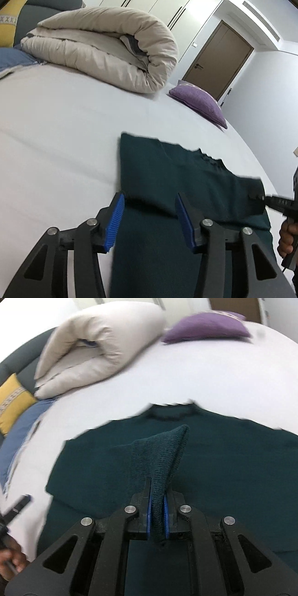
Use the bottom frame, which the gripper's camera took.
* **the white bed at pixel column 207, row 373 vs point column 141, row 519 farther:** the white bed at pixel column 207, row 373
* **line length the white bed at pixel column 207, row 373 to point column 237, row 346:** 10 in
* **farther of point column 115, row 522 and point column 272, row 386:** point column 272, row 386
